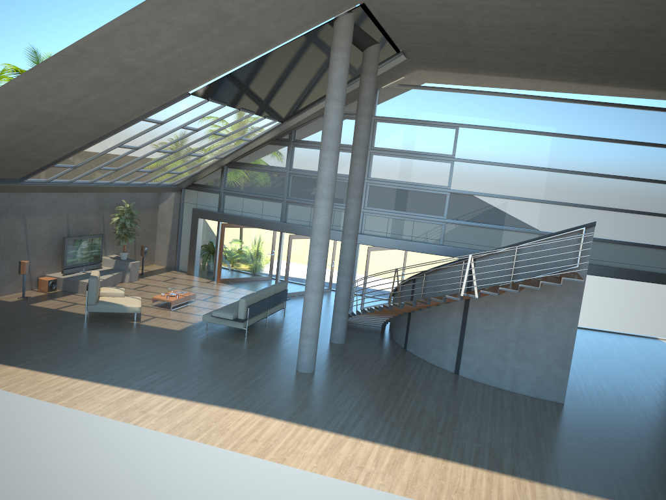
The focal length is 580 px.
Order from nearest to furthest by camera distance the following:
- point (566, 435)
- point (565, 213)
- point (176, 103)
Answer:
1. point (566, 435)
2. point (176, 103)
3. point (565, 213)

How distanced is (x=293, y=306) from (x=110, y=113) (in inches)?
308

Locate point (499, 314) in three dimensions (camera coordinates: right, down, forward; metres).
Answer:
(3.41, 1.31, 11.81)

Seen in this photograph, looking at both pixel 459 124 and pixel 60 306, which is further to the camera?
pixel 459 124

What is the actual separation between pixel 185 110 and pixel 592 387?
1071cm

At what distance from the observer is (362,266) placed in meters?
25.8

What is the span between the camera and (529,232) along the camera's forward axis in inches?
645

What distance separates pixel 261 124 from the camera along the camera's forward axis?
51.9 feet

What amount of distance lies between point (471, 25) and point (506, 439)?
7.70 m

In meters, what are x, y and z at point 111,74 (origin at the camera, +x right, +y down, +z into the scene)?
(-3.68, -2.91, 9.58)

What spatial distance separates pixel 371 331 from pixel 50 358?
25.1 ft

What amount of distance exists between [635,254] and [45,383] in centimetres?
1494

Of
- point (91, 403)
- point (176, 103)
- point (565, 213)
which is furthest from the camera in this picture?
point (565, 213)

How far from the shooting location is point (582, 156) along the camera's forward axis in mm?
16030

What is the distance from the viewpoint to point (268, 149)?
720 inches

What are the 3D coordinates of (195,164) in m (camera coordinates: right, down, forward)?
(-4.16, -2.59, 17.45)

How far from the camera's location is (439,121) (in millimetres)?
16542

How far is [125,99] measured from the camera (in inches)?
425

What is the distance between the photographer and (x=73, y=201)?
16.4 meters

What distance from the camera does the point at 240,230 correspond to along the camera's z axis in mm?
19166

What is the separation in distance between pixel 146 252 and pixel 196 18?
11214 millimetres

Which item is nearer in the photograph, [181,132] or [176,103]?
[176,103]

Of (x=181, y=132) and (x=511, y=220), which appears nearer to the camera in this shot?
(x=181, y=132)
